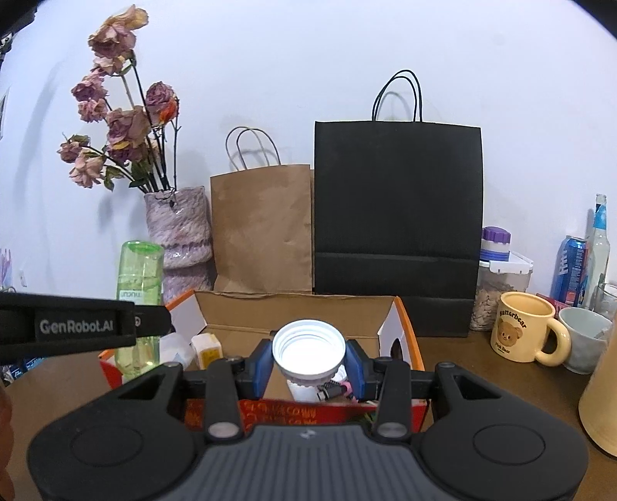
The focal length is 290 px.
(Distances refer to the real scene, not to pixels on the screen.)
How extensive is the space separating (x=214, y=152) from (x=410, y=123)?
0.391 m

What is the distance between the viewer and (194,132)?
0.527m

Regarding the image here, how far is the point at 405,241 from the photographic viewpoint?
1.307 feet

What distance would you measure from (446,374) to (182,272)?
20.43 inches

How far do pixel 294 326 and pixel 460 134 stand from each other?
36.9cm

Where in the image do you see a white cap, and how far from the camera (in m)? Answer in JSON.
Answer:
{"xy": [307, 351], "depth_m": 0.141}

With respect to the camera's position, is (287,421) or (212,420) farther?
(287,421)

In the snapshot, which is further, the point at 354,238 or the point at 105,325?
the point at 354,238

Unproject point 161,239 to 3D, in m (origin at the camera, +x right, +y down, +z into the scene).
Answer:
(-0.271, -0.071, 0.472)

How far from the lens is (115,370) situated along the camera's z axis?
236mm

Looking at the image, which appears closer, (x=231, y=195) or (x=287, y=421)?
(x=287, y=421)

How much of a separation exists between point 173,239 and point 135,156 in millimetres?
169

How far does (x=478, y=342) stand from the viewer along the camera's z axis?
39.1cm

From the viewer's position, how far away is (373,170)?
38.3cm

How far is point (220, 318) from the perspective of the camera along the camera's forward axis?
46.1 cm

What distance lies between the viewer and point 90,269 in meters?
0.733

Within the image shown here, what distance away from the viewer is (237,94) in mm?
484

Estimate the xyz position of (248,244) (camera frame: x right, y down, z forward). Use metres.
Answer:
(-0.109, -0.060, 0.503)
